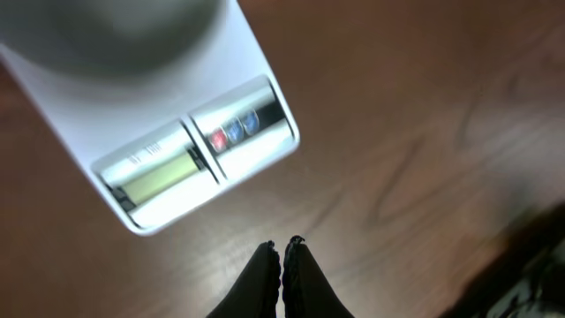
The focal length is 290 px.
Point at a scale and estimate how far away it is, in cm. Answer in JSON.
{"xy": [169, 132], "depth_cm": 20.6}
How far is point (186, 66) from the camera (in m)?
0.202
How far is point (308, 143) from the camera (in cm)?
26.4
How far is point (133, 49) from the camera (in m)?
0.186
